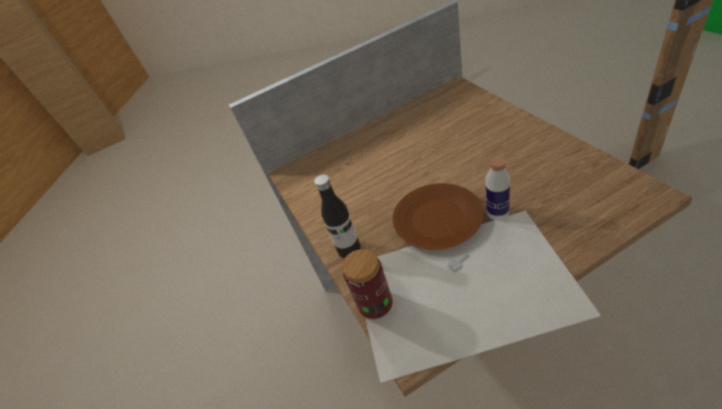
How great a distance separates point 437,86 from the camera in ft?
4.720

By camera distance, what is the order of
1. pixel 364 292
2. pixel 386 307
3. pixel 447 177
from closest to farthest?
pixel 364 292 → pixel 386 307 → pixel 447 177

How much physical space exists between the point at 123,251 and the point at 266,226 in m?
0.828

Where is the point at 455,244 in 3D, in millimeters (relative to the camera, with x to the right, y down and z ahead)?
(210, 90, 926)

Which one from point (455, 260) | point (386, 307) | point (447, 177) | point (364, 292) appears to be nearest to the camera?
point (364, 292)

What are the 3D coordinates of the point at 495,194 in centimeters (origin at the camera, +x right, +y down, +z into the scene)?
(29.6, -2.2, 91.5)

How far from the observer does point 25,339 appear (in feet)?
6.507

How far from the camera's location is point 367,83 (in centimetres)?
130.2

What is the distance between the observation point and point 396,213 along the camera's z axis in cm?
103.7

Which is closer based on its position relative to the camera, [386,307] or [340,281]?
[386,307]

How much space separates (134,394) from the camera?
5.392ft

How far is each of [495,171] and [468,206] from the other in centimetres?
14.5

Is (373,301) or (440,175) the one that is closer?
(373,301)

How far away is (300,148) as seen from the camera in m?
1.318

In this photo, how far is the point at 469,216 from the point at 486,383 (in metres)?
0.699

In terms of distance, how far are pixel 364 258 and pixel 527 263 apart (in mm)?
353

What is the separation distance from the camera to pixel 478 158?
3.737ft

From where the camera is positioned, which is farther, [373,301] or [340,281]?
[340,281]

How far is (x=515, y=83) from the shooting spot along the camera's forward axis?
2539 millimetres

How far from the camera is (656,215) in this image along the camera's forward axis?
0.887 meters

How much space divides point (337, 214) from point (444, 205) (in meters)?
0.293

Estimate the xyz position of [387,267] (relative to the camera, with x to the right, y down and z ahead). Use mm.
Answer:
(61, 143, 949)

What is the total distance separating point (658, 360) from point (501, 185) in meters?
0.921
